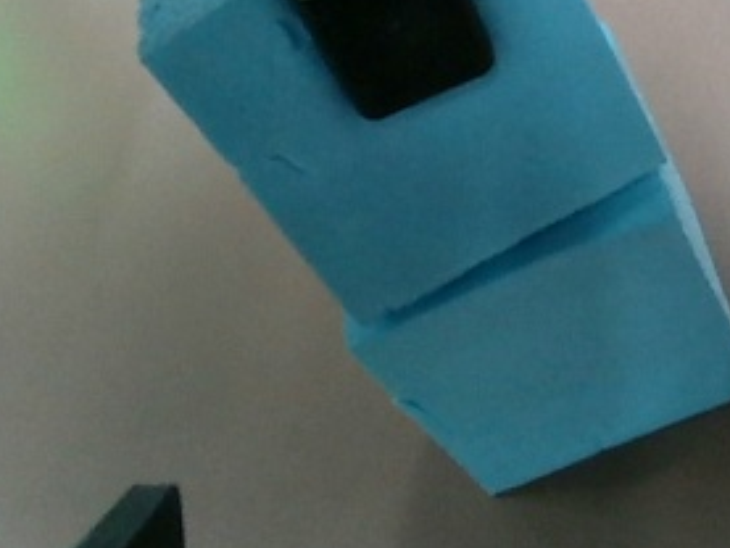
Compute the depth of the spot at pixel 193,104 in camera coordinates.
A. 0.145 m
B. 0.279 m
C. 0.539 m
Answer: A. 0.145 m
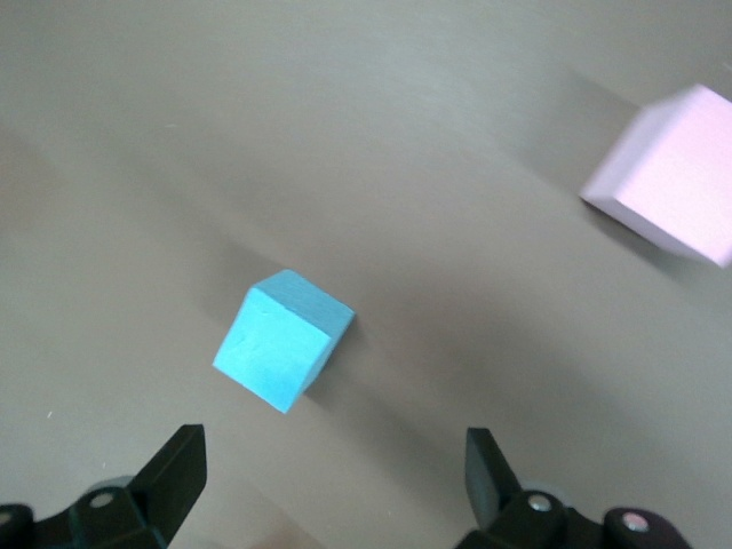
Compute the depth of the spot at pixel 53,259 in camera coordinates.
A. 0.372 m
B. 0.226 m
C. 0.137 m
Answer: A. 0.372 m
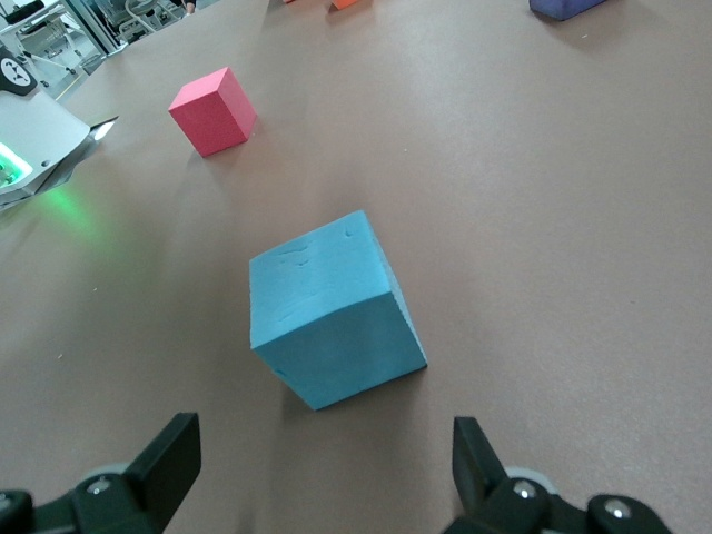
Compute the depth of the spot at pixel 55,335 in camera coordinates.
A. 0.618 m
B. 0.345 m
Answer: B. 0.345 m
